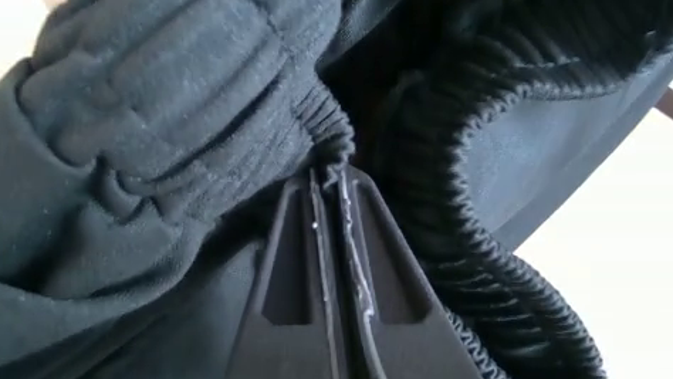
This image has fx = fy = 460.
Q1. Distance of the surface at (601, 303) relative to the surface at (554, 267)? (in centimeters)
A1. About 14 centimeters.

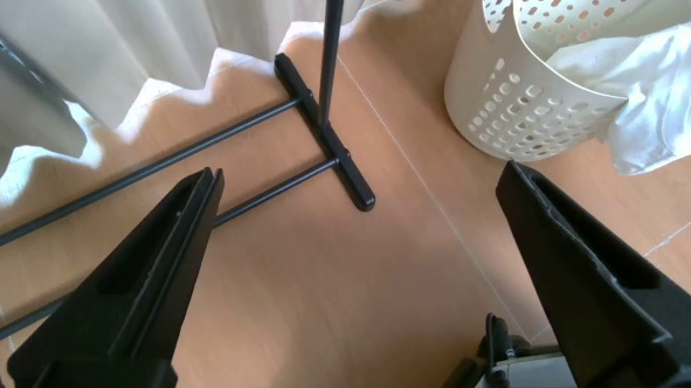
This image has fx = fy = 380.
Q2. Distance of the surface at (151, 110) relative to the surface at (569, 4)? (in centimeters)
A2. About 93 centimeters.

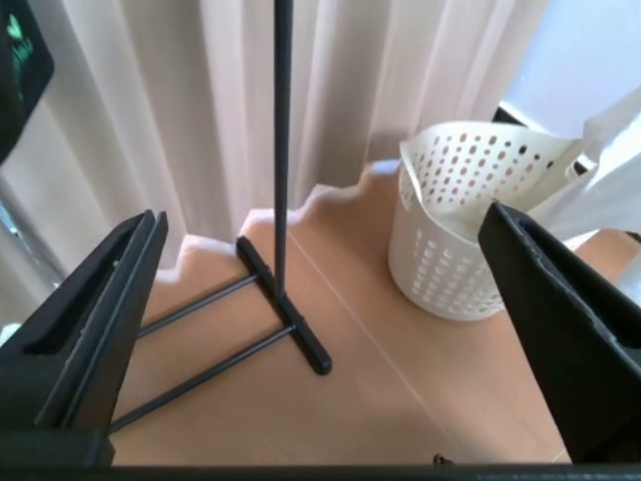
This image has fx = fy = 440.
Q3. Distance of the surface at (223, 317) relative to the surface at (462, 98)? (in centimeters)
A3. About 95 centimeters.

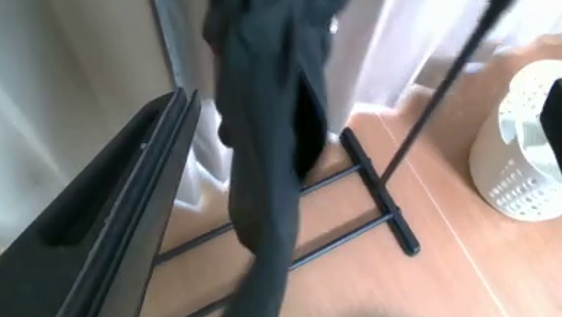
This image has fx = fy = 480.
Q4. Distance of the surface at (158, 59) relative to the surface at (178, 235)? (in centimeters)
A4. About 62 centimeters.

